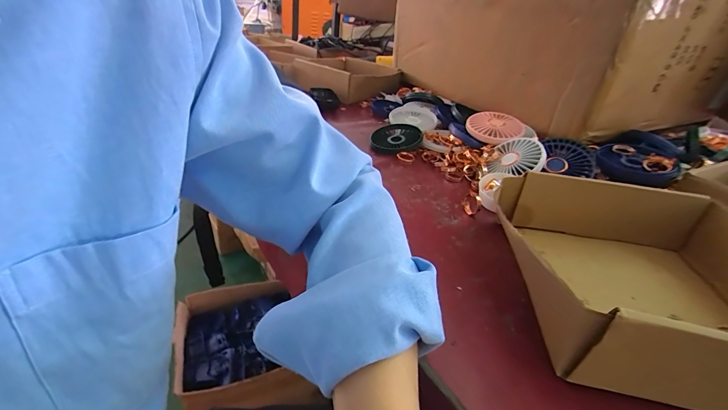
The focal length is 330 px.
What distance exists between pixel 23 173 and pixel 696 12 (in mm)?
795

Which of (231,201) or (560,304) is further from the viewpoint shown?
(231,201)

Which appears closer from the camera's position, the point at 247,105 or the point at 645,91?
the point at 247,105

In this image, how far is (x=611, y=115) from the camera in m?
0.687

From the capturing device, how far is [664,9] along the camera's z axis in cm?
47.0

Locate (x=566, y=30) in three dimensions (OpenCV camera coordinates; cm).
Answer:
(28.5, -24.6, 47.0)

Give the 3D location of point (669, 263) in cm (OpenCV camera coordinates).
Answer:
(32.8, 6.2, 35.8)

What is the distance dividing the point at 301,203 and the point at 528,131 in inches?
17.03

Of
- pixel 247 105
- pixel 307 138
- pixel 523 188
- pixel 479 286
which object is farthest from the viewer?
pixel 523 188

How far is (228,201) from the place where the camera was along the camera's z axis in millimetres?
269

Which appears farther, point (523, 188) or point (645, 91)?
point (645, 91)

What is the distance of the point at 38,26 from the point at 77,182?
75 millimetres

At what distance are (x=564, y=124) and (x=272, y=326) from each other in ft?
1.762

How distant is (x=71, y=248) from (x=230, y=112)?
4.61 inches

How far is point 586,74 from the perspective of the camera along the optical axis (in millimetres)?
482

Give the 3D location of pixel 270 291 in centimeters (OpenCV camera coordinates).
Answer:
(-29.4, 27.2, 104.8)

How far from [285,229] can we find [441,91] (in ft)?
1.978

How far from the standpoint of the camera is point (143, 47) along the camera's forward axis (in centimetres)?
18.1

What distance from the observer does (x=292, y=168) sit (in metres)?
0.256

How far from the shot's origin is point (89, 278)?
18.7cm

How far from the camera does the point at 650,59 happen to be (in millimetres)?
542

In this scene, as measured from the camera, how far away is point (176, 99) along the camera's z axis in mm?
193

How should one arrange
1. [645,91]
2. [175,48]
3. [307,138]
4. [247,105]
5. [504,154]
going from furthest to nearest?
1. [645,91]
2. [504,154]
3. [307,138]
4. [247,105]
5. [175,48]
